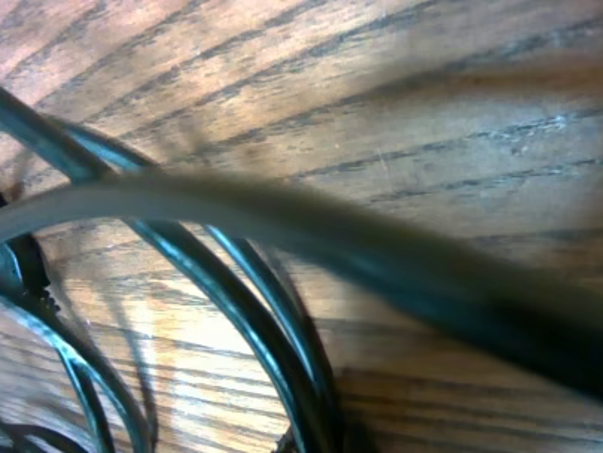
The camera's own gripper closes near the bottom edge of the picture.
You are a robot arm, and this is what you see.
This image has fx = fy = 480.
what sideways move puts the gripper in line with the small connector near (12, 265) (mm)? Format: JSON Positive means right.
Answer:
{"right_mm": -82}
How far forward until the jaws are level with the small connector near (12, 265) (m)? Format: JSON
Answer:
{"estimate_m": 0.037}
